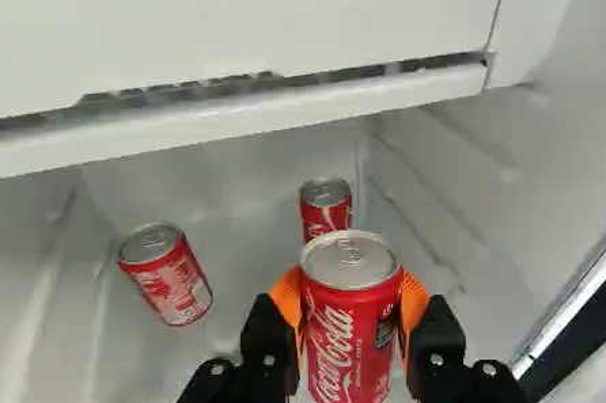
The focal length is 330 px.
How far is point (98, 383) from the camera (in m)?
0.299
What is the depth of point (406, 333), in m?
0.146
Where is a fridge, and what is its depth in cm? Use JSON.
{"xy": [518, 67], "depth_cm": 20.9}
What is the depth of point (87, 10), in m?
0.108
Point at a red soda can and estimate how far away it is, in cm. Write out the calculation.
Location: (325, 197)
Endpoints: (300, 211), (350, 207)
Span in the image = sqrt((350 - 300)^2 + (211 - 207)^2) = 50 px
True span: about 5.2 cm
Depth = focal length * true span / span in the image = 330 * 5.2 / 50 = 34.3 cm
